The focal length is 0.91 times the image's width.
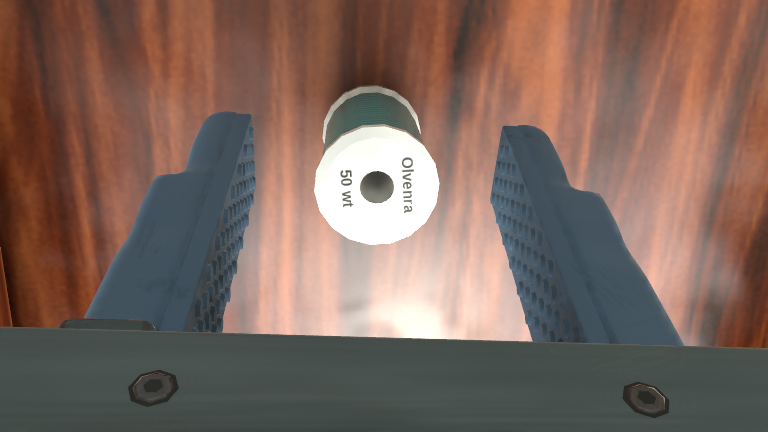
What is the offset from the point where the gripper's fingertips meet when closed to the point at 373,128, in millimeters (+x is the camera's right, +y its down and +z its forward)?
(0, -6, -6)

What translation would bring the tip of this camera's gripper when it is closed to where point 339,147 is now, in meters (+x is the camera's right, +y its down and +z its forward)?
(-0.008, -0.002, -0.005)

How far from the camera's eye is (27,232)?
21.5 centimetres

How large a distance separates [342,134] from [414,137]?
1.6 cm

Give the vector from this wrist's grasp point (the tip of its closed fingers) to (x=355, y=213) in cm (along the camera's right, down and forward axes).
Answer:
(-0.5, 1.3, 0.1)

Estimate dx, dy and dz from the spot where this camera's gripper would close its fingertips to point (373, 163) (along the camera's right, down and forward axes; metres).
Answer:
(-0.001, 0.002, -0.004)

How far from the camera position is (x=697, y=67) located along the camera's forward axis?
0.206 meters

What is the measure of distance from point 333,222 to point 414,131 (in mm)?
31

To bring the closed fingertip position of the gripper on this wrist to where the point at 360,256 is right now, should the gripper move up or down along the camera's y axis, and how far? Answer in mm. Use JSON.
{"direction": "down", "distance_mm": 27}

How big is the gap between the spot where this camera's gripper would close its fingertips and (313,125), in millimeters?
49

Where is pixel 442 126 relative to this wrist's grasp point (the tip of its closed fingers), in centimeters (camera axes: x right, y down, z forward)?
(1.9, -1.3, 4.6)

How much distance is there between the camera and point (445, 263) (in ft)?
0.739

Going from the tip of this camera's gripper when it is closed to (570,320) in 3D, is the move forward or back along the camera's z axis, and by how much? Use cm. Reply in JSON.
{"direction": "back", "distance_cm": 5.6}

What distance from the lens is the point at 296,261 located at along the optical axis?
0.223m

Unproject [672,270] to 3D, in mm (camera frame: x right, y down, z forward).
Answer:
(95, 18, 229)

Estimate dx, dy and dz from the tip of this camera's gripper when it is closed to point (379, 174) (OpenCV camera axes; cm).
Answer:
(0.1, 0.3, 2.0)

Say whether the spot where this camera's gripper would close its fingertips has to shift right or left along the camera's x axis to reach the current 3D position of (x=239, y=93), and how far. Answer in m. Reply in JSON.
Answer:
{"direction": "left", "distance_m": 0.040}

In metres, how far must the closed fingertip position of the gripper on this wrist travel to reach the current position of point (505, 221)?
0.034

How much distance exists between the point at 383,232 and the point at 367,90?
0.176 ft

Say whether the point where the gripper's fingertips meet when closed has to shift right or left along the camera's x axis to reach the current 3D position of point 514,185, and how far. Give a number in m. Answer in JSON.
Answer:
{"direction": "right", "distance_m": 0.028}
